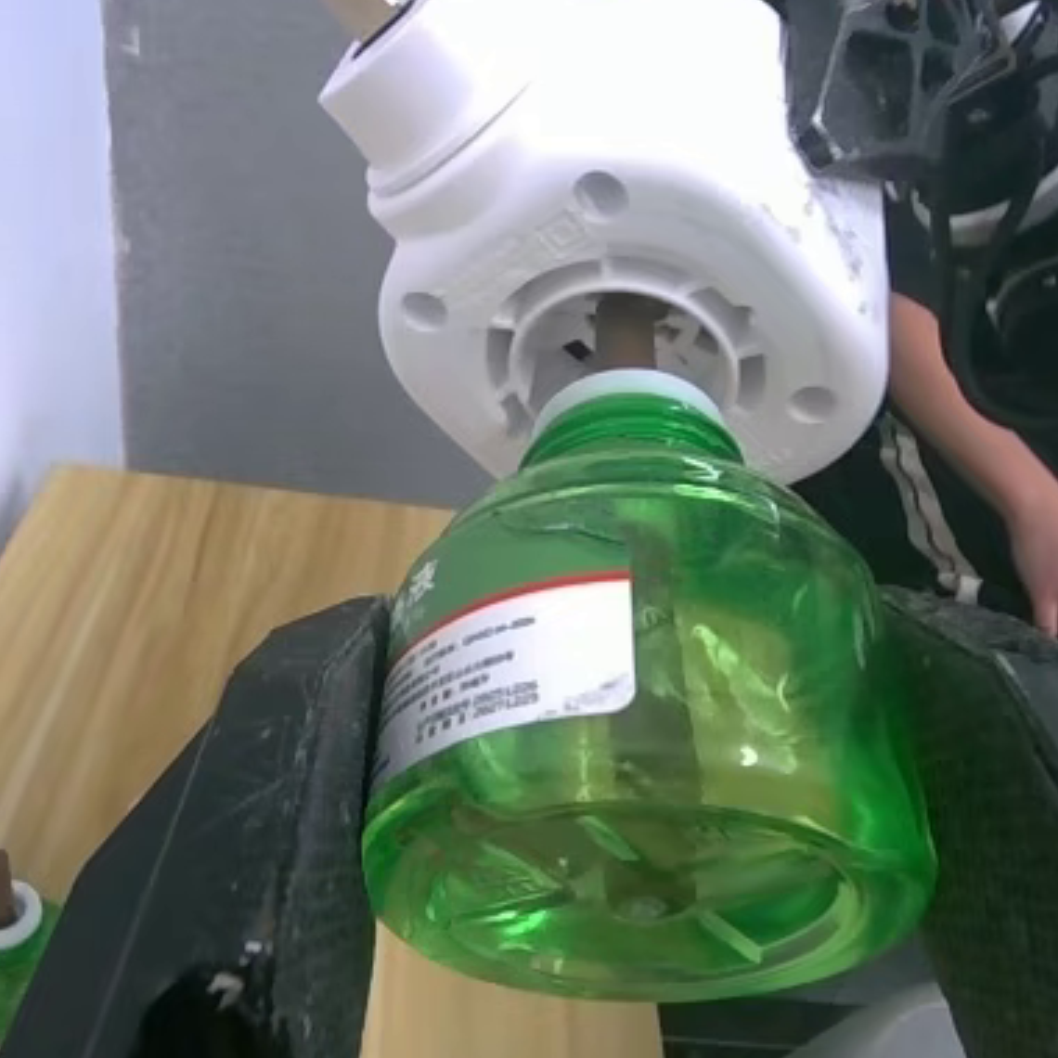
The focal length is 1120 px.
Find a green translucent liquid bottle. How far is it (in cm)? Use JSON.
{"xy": [641, 794], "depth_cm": 6.9}
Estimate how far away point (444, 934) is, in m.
0.087
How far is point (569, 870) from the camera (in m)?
0.077
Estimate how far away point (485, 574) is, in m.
0.082
